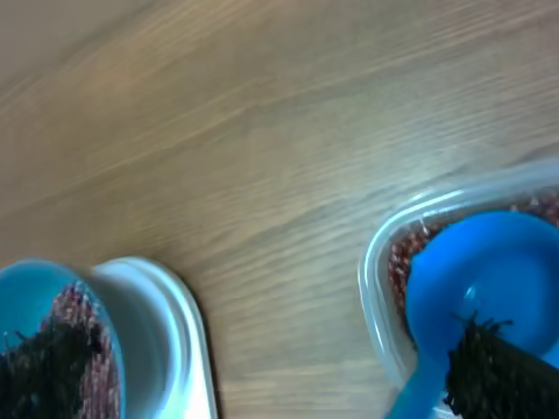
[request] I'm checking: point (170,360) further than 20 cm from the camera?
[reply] Yep
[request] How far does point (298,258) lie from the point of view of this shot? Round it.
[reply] 30 cm
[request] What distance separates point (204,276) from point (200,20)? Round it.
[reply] 25 cm
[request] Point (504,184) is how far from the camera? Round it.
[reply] 20 cm
